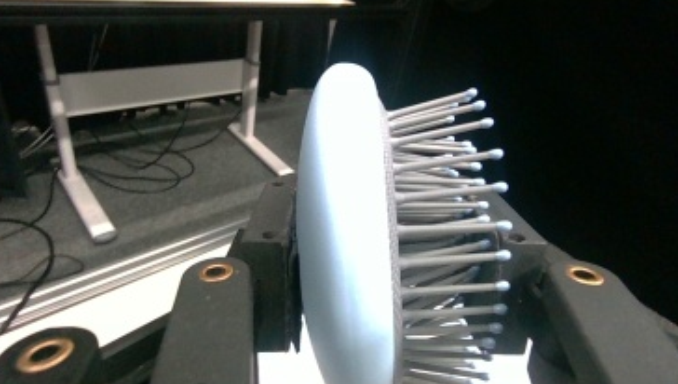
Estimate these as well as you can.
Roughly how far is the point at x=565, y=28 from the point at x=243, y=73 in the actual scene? 1.21 m
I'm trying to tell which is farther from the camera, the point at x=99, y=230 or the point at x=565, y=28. The point at x=99, y=230
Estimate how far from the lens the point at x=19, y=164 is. 1.15 m
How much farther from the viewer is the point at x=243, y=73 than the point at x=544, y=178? 0.47 m
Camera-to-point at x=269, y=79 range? 2.22 m
